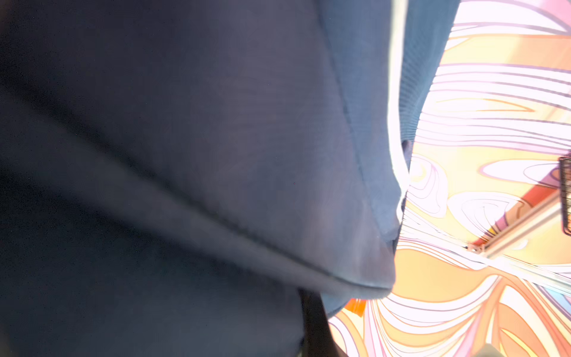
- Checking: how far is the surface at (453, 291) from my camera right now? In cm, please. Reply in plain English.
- I'd say 61.0cm.
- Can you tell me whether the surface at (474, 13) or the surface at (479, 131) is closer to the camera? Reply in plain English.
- The surface at (474, 13) sits closer.
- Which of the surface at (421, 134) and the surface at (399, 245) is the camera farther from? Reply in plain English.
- The surface at (399, 245) is deeper.
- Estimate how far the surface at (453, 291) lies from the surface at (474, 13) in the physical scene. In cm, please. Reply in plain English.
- Looks like 67.7cm.
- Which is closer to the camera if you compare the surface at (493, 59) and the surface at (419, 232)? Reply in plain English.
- It's the surface at (493, 59).
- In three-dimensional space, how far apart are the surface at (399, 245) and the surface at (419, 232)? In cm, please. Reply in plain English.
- 9.2cm or so.
